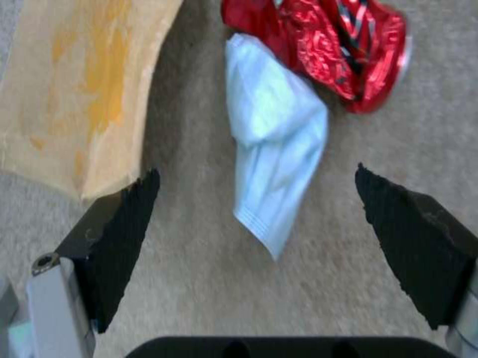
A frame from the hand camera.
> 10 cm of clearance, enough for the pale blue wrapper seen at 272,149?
yes
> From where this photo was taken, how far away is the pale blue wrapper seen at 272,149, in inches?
6.2 in.
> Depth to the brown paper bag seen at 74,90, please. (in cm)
The depth is 14.0 cm.
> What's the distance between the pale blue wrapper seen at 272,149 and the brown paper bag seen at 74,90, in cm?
Roughly 12.0 cm in a straight line.
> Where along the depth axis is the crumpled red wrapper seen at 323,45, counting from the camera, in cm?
I'd estimate 16.1 cm.
